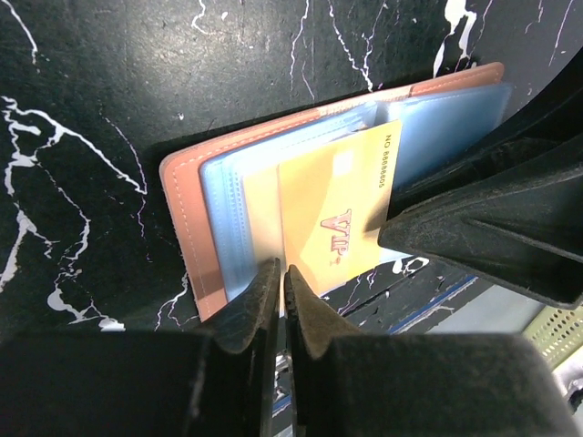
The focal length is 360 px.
**Question:** The yellow-orange credit card at pixel (334, 188) — depth in cm? A rough figure will do.
**Answer:** about 14 centimeters

**Question:** Which side of the fingers is the yellow-orange credit card at pixel (334, 188) on, and how far over in cm? A rough figure will do.
**Answer:** right: 2 centimeters

